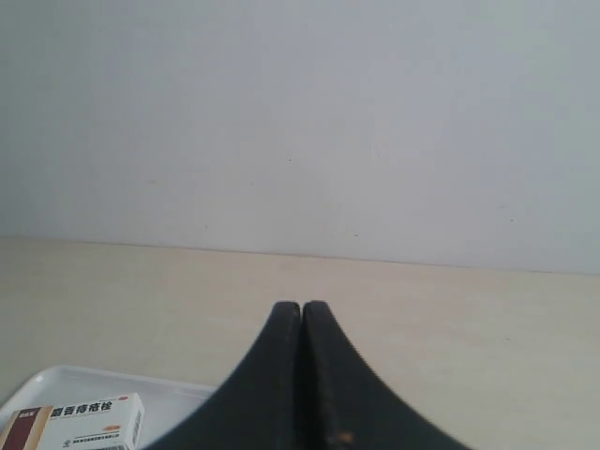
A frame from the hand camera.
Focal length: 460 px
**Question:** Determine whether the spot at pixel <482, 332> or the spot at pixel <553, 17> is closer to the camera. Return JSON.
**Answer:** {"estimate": "spot at pixel <553, 17>"}

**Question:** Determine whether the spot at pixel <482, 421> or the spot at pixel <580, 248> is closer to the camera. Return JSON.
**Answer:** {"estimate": "spot at pixel <482, 421>"}

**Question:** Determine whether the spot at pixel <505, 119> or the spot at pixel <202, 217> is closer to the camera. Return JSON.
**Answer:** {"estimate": "spot at pixel <505, 119>"}

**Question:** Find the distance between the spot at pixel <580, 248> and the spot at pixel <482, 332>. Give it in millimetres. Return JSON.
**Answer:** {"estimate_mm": 177}

